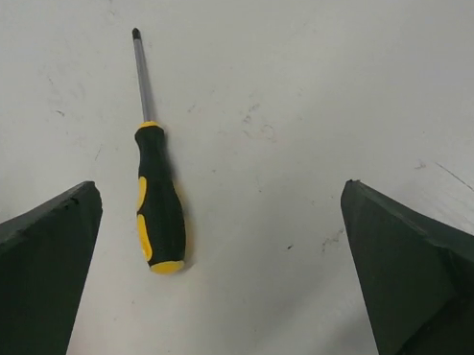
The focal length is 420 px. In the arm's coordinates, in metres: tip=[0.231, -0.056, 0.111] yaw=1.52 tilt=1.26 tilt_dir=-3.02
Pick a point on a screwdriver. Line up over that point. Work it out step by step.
Screwdriver: pixel (161, 224)
Spot straight below the gripper: (306, 224)
Offset right in the image ≈ -0.085 m
Offset up in the image ≈ 0.004 m
Image right, in the arm's axes = (cos(yaw), sin(yaw)) = (cos(1.52), sin(1.52)) = (0.051, 0.999)
Image up, in the arm's axes = (-sin(yaw), cos(yaw)) = (-0.999, 0.051)
Move = offset right · image right + offset up · image up = -0.085 · (0.051, 0.999) + 0.004 · (-0.999, 0.051) = (-0.008, -0.085) m
Goal = tip + move = (0.231, -0.056) + (-0.008, -0.085) = (0.223, -0.141) m
Distance to move = √((-0.008)² + (-0.085)²) = 0.085 m
Already lined up (within 0.02 m)? 0.085 ≥ 0.02, so no
